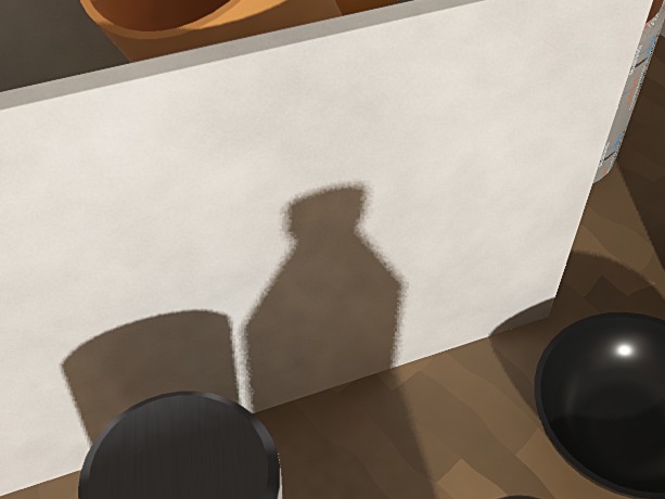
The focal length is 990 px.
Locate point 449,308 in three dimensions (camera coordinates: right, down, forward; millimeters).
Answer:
(56, 28, 469)

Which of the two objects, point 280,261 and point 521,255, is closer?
point 280,261

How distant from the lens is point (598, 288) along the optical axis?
1.722ft

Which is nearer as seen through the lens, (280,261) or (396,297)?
(280,261)

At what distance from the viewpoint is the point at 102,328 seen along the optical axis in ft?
1.254

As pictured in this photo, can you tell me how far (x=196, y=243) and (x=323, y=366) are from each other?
0.125m

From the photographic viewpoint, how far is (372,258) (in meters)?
0.413

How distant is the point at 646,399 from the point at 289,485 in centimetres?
17.8

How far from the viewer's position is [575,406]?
47.5cm

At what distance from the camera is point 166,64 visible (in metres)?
0.301

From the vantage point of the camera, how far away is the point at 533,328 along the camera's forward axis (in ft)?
1.667

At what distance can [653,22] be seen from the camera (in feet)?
1.598

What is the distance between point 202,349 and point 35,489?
108mm

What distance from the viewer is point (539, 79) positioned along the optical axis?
365mm

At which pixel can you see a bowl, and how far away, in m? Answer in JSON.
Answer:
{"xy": [640, 406], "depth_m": 0.476}

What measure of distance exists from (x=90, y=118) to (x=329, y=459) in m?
0.222

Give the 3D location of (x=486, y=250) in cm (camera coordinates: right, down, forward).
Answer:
(6.9, 0.0, 44.1)
